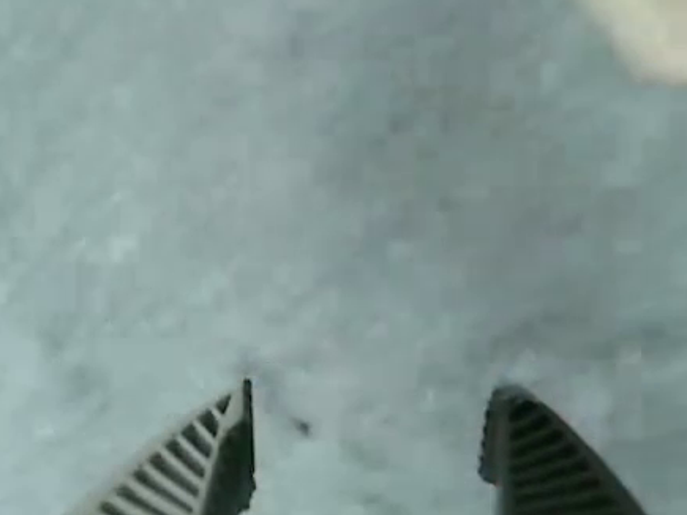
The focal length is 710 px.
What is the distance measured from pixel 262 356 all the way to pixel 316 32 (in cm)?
11.9

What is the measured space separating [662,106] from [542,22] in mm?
49

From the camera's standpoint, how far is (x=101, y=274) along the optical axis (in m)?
0.266

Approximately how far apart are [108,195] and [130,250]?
0.076 feet

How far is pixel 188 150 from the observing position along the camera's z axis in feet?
0.872

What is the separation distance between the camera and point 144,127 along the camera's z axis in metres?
0.269

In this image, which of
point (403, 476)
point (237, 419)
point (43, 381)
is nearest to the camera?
point (237, 419)

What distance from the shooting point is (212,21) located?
0.270m

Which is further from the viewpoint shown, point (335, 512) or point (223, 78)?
point (223, 78)

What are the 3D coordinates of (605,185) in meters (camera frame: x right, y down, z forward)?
(0.088, -0.024, 0.246)

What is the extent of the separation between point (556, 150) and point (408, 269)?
0.064m

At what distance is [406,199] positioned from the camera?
253 mm

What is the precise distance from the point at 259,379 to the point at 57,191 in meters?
0.107

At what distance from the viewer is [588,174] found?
24.7 centimetres

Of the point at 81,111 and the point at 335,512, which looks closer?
the point at 335,512

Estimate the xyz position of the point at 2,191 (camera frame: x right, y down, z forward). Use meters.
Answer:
(-0.133, -0.026, 0.274)

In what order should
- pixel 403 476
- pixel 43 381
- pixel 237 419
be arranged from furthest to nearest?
pixel 43 381 → pixel 403 476 → pixel 237 419

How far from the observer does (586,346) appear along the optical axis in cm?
24.1

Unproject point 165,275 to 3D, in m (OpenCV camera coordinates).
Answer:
(-0.066, 0.007, 0.262)

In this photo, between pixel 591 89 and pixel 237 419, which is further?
pixel 591 89

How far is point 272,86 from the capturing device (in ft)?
0.866

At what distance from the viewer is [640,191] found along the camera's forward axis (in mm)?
244
